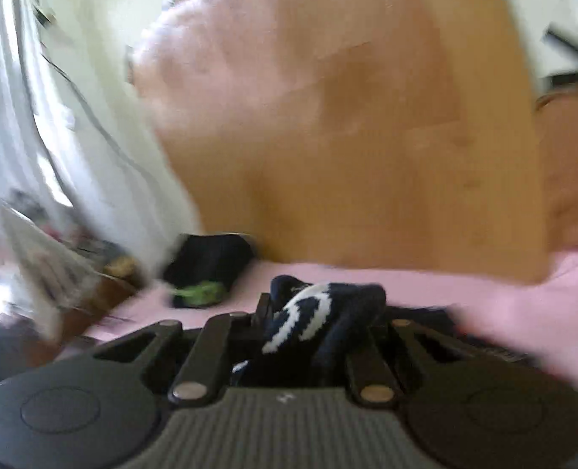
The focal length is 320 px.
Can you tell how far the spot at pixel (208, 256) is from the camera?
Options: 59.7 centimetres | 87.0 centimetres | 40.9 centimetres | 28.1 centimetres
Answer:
59.7 centimetres
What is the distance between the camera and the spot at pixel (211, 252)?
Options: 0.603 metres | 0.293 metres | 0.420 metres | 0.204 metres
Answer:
0.603 metres
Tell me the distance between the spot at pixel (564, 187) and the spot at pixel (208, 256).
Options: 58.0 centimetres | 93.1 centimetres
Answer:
58.0 centimetres
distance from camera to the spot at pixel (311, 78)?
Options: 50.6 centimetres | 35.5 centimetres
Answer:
35.5 centimetres
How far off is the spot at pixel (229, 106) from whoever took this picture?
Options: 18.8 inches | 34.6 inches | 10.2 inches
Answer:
18.8 inches
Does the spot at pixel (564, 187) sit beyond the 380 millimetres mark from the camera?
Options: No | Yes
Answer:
No
